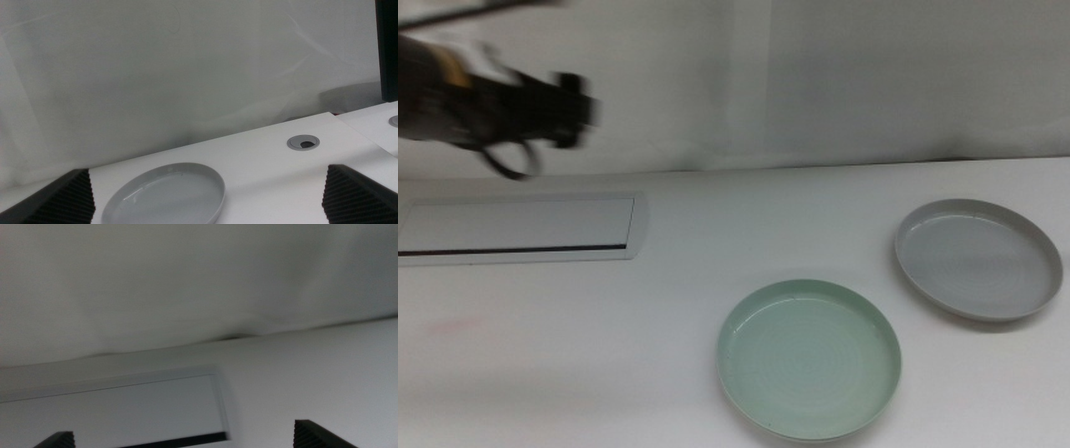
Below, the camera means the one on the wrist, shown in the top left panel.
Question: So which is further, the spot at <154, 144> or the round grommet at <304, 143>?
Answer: spot at <154, 144>

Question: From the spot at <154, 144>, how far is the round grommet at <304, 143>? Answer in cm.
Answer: 31.3

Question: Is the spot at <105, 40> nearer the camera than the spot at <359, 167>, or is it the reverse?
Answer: spot at <359, 167>

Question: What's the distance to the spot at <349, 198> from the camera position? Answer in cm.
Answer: 10.1

